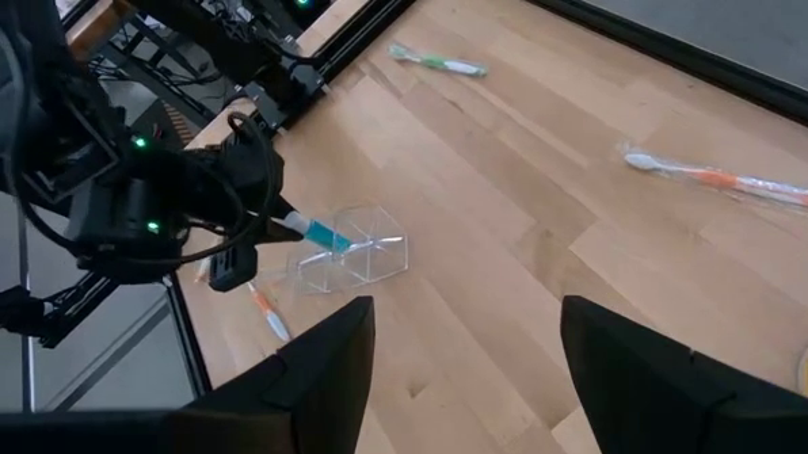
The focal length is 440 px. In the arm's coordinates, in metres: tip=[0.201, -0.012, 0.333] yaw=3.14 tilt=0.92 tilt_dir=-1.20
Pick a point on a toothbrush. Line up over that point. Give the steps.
Toothbrush: pixel (781, 191)
Where the gripper would land: (614, 424)
Gap right in the picture ≈ 0.183 m
Gap up in the picture ≈ 0.194 m
Picture right, in the arm's axes = (cos(yaw), sin(yaw)) = (cos(3.14), sin(3.14)) = (-1.000, 0.002)
Picture up, in the arm's axes = (-sin(yaw), cos(yaw)) = (-0.002, -1.000)
Move = gap right × picture right + gap up × picture up = 0.183 × (-1.000, 0.002) + 0.194 × (-0.002, -1.000) = (-0.183, -0.194) m
New position = tip + move = (0.201, -0.012) + (-0.183, -0.194) = (0.018, -0.206) m
Length of the move = √((-0.183)² + (-0.194)²) = 0.267 m
Lined up to begin with (within 0.02 m)? 0.267 ≥ 0.02, so no
